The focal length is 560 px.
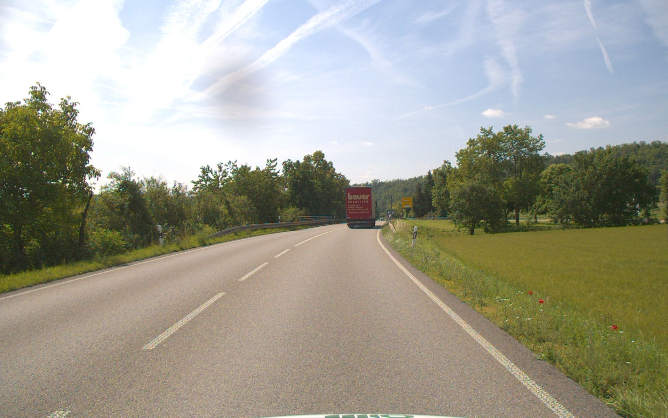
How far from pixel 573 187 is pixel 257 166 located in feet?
130

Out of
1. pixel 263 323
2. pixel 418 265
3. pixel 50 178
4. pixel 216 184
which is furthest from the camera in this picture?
pixel 216 184

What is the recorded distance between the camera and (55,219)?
1832cm

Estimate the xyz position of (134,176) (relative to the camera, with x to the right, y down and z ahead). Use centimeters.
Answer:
(-1003, -136, 2750)

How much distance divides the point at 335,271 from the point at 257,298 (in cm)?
442

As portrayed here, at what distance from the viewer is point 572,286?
18641 mm

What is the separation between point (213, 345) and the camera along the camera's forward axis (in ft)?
20.7

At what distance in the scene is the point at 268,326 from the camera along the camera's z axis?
7256mm

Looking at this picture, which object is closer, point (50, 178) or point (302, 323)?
point (302, 323)

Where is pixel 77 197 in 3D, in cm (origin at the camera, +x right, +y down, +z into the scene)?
(-959, -29, 2055)

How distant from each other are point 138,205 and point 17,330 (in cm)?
2086

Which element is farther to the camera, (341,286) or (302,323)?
(341,286)

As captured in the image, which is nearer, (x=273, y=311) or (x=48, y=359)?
(x=48, y=359)

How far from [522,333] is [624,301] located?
10.5m

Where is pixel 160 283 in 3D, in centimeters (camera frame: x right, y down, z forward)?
(-370, 152, 1158)

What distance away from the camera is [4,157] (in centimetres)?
1650

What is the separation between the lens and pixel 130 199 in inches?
1064

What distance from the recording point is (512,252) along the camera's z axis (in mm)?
32972

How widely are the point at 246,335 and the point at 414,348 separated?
6.58 feet

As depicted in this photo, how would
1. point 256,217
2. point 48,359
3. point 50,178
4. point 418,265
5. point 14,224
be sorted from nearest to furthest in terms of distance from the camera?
point 48,359, point 418,265, point 14,224, point 50,178, point 256,217

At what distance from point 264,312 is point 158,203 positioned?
2348 centimetres

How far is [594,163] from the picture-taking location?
68409 mm

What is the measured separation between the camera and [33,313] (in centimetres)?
819
